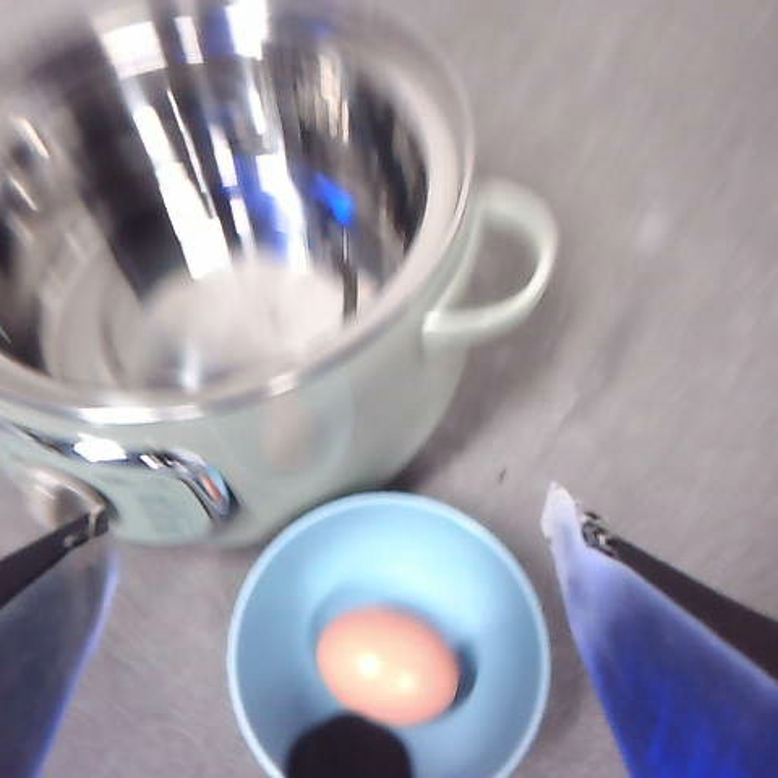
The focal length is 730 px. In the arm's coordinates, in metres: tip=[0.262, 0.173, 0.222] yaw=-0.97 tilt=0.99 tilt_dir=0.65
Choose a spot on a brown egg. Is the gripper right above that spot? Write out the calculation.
Brown egg: pixel (386, 665)
Going straight down, the gripper lands at: (362, 737)
Error right in the image: about 0.010 m
Error up in the image: about 0.022 m
Image right, in the arm's axes = (cos(yaw), sin(yaw)) = (cos(-0.97), sin(-0.97)) = (0.565, -0.825)
Image up, in the arm's axes = (-sin(yaw), cos(yaw)) = (0.825, 0.565)
Move = error right * image right + error up * image up = 0.010 * (0.565, -0.825) + 0.022 * (0.825, 0.565) = (0.024, 0.004) m
Goal = tip + move = (0.262, 0.173) + (0.024, 0.004) = (0.286, 0.177) m
Distance to move = sqrt(0.024^2 + 0.004^2) = 0.024 m
Lined up (within 0.02 m)? 0.024 >= 0.02, so no
